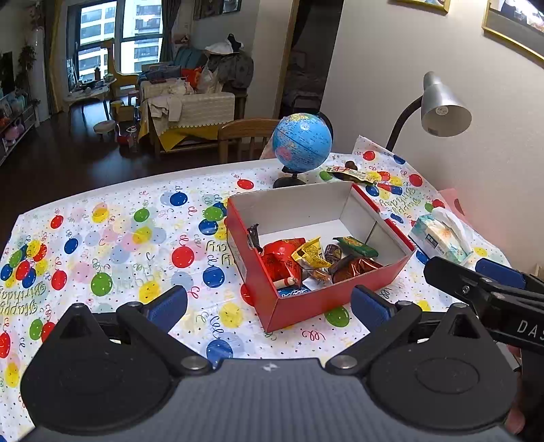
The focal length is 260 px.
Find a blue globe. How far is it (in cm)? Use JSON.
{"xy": [301, 143], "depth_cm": 52.4}
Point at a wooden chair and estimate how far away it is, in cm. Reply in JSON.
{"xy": [246, 135], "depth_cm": 99.0}
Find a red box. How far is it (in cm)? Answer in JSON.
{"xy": [335, 302], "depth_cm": 39.0}
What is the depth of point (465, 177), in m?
0.693
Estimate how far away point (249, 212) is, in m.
0.471
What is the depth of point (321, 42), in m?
3.675
